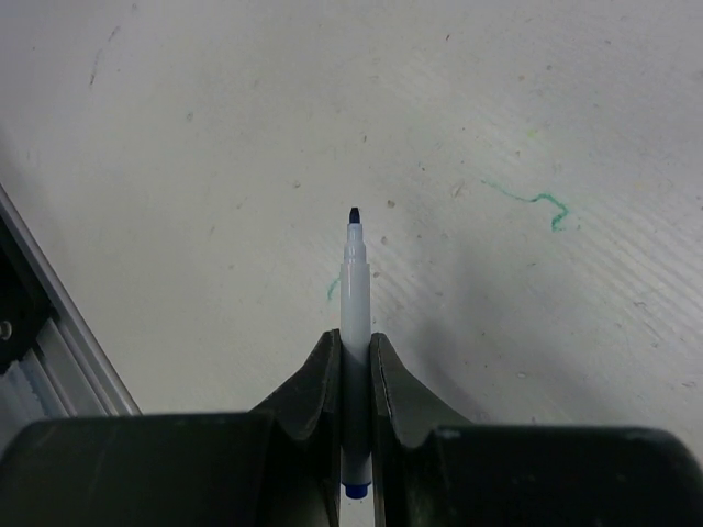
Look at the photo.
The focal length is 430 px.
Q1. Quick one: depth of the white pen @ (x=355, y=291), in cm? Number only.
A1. 13.1

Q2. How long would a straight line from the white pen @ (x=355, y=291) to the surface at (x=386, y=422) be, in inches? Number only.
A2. 2.4

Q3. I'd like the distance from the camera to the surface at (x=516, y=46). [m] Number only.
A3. 0.169

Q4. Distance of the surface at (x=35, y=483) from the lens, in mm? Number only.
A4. 31

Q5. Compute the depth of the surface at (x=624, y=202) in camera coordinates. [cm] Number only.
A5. 15.1

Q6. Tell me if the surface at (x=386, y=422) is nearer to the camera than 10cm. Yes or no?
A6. Yes

